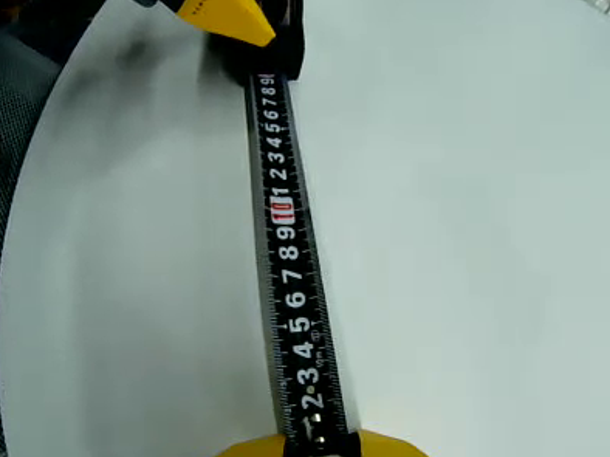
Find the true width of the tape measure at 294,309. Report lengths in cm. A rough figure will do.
around 2 centimeters
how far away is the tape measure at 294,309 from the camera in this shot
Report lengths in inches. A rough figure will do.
around 5 inches
